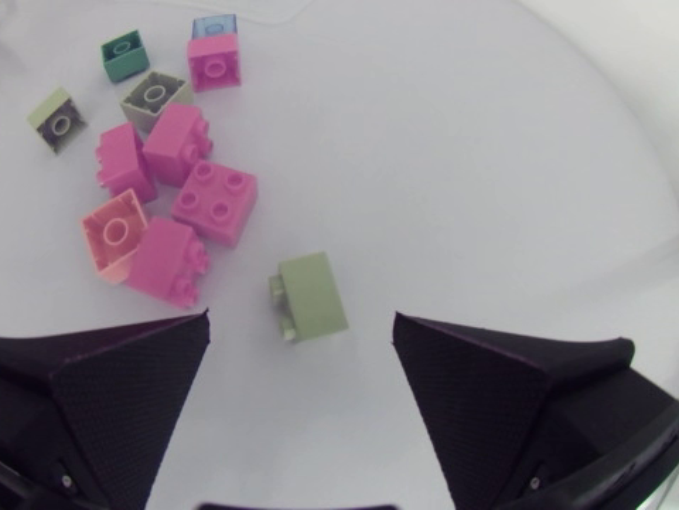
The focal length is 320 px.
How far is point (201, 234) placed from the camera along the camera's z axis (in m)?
0.142

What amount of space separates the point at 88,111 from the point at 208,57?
0.317 ft

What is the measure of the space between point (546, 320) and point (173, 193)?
0.764 ft

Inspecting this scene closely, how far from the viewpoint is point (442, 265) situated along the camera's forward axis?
0.549 ft

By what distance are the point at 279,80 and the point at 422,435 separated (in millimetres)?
225

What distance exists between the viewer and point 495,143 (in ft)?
0.681

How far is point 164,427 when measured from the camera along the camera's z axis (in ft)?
0.220

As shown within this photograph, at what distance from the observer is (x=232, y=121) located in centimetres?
17.0

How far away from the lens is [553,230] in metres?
0.195

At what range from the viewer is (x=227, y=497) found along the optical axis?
0.365 ft

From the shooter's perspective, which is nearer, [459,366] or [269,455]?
[459,366]

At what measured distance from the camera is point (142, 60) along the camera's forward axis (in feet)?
0.527

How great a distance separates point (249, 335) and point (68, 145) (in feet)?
0.560

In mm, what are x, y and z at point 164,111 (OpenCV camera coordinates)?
(-85, -70, 130)

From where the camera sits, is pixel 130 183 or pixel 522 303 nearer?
pixel 130 183

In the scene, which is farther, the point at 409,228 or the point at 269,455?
the point at 409,228

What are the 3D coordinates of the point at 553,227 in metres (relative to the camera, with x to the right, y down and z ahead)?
(0.157, -0.018, 0.196)

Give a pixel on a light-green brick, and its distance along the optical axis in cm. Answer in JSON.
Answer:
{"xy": [311, 295], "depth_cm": 11.8}
